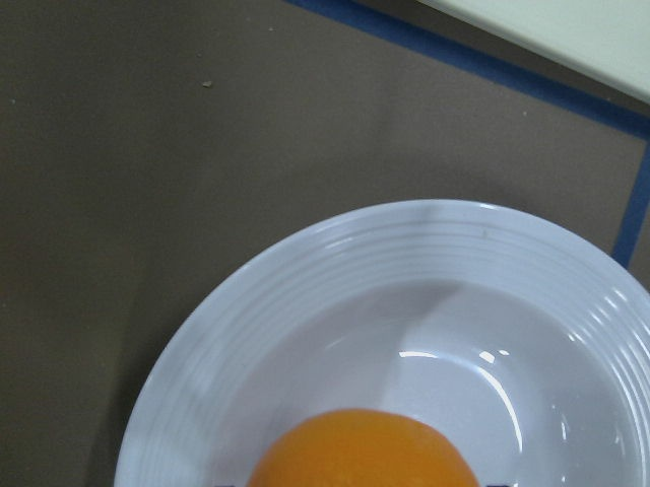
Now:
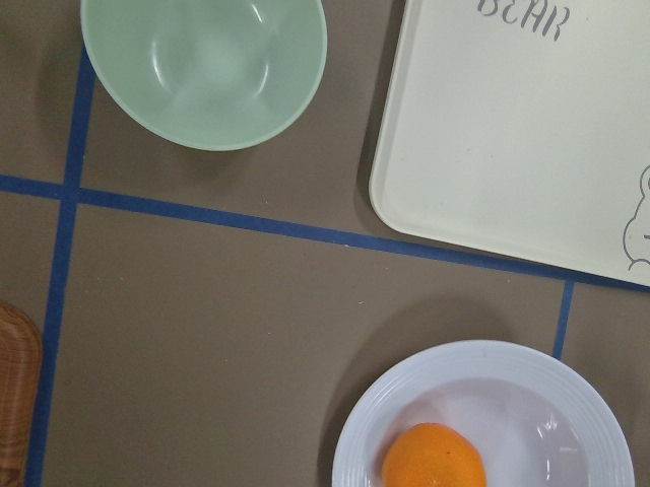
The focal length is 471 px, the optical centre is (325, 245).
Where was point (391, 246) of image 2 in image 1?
out of view
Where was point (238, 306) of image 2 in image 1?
out of view
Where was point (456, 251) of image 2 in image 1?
[416, 19]
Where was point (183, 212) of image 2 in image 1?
out of view
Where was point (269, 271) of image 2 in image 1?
out of view
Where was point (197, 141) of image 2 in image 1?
out of view
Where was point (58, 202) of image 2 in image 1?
out of view
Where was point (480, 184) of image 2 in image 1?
out of view
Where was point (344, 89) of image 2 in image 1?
out of view
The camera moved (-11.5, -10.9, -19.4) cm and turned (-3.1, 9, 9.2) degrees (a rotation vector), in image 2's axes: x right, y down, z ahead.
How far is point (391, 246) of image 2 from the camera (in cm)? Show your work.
Match in image 1: out of view, so can't triangulate
Depth by eye ≈ 36.7 cm
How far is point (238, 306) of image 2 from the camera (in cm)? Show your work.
Match in image 1: out of view, so can't triangulate
Depth by eye ≈ 34.0 cm
